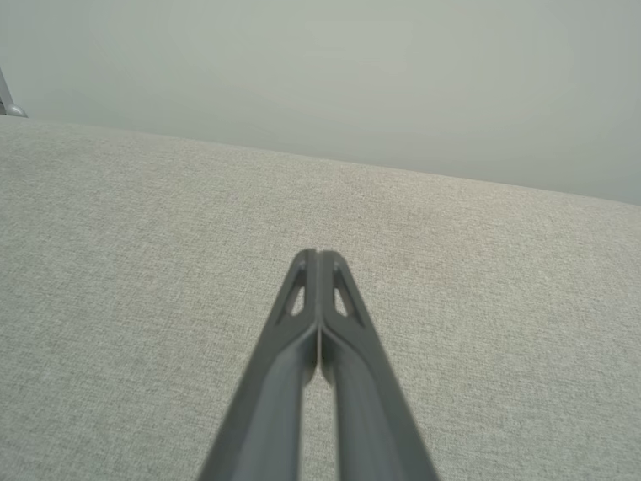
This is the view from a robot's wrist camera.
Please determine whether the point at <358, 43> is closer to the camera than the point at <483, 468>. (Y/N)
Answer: N
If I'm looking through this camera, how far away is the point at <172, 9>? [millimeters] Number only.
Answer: 571
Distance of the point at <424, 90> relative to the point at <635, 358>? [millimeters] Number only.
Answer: 420
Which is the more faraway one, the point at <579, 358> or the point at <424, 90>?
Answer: point at <424, 90>
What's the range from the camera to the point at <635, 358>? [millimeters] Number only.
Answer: 276
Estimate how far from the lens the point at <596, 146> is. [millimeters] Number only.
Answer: 579
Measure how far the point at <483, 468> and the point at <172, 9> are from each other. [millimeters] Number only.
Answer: 646
